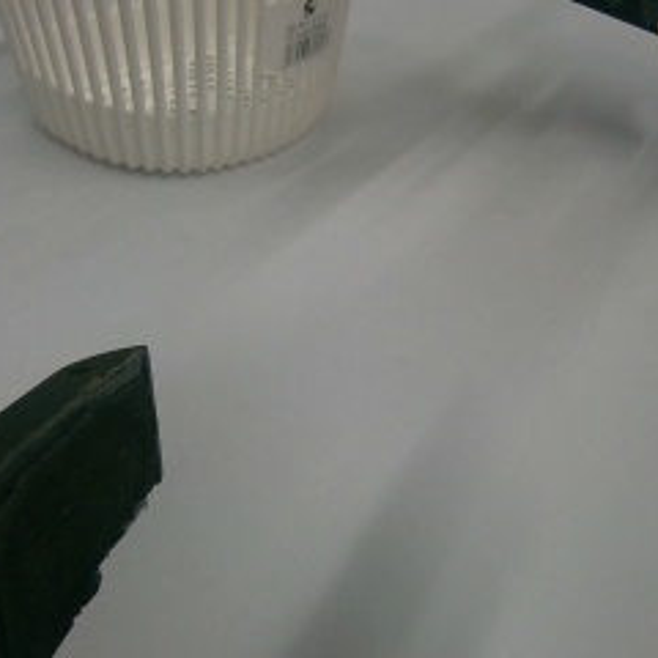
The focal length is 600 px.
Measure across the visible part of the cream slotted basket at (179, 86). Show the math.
Physical span ~ 13.0 cm
Opposite edges: (26, 86), (333, 86)
Span in the image = 333 - 26 = 307 px
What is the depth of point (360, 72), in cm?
36.2
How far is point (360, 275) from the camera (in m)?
0.25
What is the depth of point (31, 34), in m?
0.22
